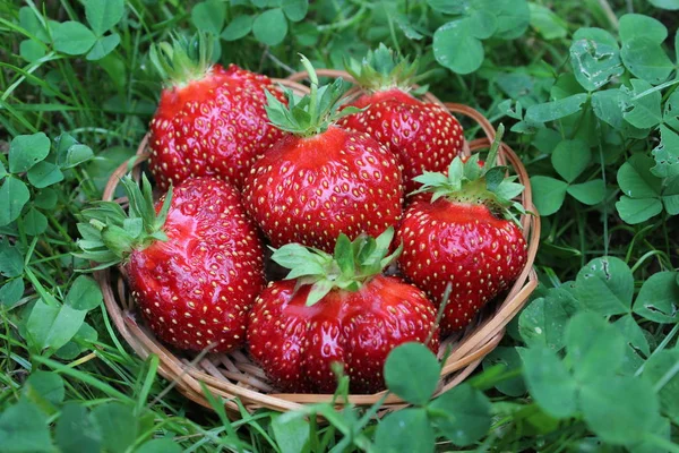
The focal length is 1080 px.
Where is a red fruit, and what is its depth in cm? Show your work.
Pixel: (462, 239)
Edges: (453, 330), (475, 155)
Apparent span = sqrt((475 - 453)**2 + (330 - 155)**2) = 176 px
Actual span ~ 5.8 cm
Depth = focal length * actual span / apparent span = 1080 * 5.8 / 176 = 35.6 cm
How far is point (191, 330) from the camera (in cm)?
35.5
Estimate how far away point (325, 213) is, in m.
0.35
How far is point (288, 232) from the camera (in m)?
0.36
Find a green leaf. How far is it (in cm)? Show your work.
Pixel: (619, 408)
Edges: (579, 401), (658, 416)
Apparent span = sqrt((658 - 579)**2 + (416 - 401)**2) = 80 px
Actual span ~ 2.0 cm
Depth = focal length * actual span / apparent span = 1080 * 2.0 / 80 = 27.0 cm
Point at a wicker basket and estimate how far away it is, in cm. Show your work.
Pixel: (251, 376)
Edges: (136, 352), (533, 257)
Apparent span = sqrt((533 - 136)**2 + (352 - 257)**2) = 408 px
Actual span ~ 13.6 cm
Depth = focal length * actual span / apparent span = 1080 * 13.6 / 408 = 36.0 cm
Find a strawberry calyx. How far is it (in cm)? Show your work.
Pixel: (337, 264)
Edges: (288, 274), (402, 249)
Apparent span = sqrt((402 - 288)**2 + (274 - 249)**2) = 117 px
Actual span ~ 3.6 cm
Depth = focal length * actual span / apparent span = 1080 * 3.6 / 117 = 33.2 cm
